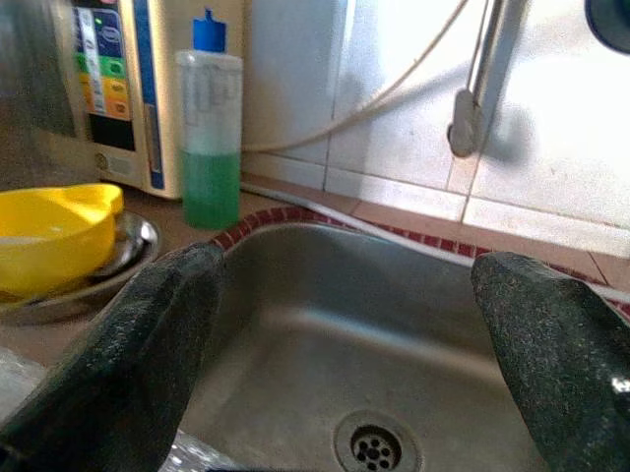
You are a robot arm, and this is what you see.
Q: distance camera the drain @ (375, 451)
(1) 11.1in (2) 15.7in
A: 2
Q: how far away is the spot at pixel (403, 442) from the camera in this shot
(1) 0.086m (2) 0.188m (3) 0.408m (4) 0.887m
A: 3
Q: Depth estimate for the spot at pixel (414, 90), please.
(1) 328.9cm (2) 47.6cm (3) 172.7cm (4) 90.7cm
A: 2
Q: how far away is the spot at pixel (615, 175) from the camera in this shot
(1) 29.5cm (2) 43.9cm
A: 2
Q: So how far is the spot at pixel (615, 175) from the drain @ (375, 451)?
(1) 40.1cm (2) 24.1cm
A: 1
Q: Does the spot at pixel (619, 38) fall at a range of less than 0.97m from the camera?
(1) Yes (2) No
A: 1
